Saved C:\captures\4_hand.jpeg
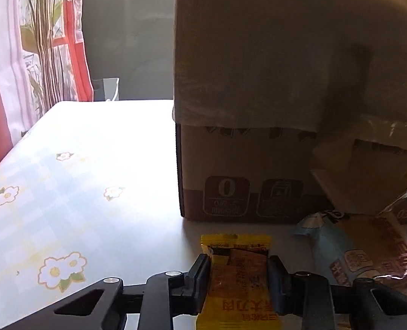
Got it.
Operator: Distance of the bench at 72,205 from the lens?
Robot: 10.3 inches
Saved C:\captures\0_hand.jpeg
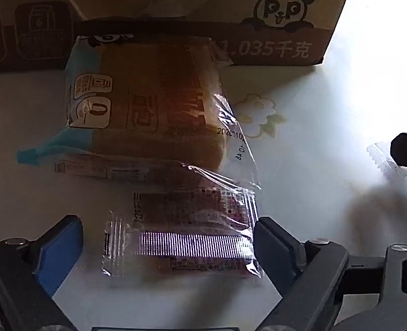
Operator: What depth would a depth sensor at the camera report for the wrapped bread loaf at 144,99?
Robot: 6.4 inches
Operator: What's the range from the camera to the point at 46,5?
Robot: 7.6 inches
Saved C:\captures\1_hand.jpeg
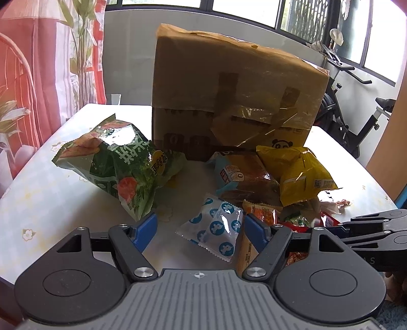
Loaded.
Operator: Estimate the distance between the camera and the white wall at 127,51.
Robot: 45.9 inches
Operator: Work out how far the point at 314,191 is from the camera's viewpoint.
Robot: 10.1 inches
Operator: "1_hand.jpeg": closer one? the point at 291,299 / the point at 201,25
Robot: the point at 291,299
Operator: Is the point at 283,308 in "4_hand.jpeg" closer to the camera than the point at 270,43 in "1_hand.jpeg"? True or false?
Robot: true
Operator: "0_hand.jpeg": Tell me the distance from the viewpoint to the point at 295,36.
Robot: 10.1 inches
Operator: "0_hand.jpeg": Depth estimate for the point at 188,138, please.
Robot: 6.4 inches
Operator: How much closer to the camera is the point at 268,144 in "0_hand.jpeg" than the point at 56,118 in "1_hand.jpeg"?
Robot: 7.9 inches
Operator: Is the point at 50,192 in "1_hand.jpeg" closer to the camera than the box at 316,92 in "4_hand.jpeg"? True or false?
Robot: false
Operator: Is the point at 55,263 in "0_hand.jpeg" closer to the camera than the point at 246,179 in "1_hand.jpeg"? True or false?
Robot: true
